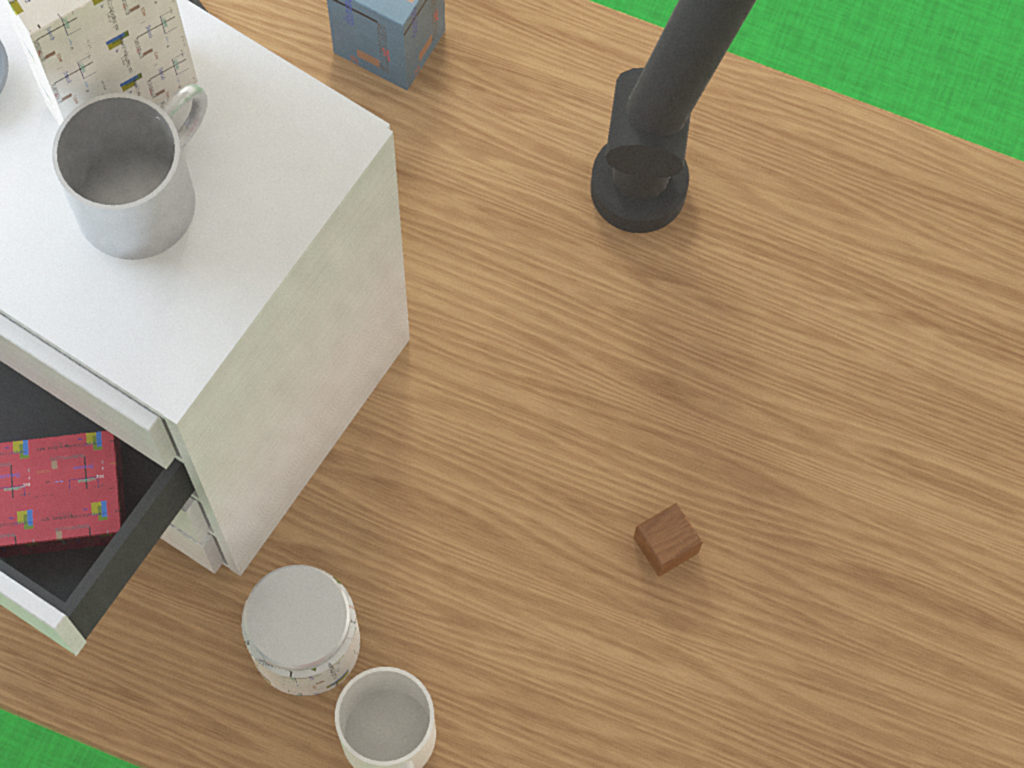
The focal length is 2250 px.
> which is nearer, the cube near column 667, row 539 or the mug near column 128, row 167
mug
> What's farther from the viewpoint: the surface at column 630, row 482 or the surface at column 234, row 233?
surface at column 630, row 482
> depth of the surface at column 410, row 24
(Unit: feet) Number only.
6.2
> So how far away from us is the jar near column 301, row 630 in this picture? (Unit: feet) Number only.
5.6
> How far away does the surface at column 343, row 674 sit from the point where this was shot? (Unit: feet) Number only.
5.9
